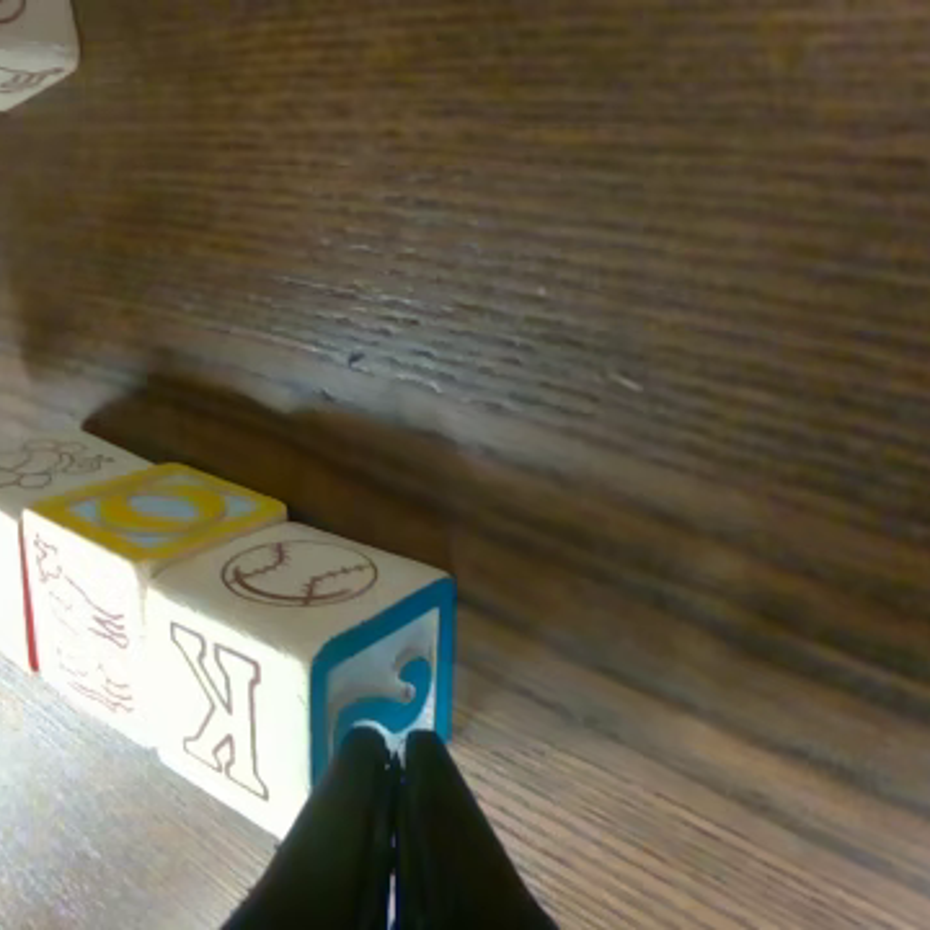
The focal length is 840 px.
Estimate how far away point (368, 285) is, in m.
0.11
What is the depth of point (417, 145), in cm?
10.5
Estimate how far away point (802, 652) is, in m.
0.09
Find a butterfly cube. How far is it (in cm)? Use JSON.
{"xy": [300, 621], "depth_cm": 10.2}
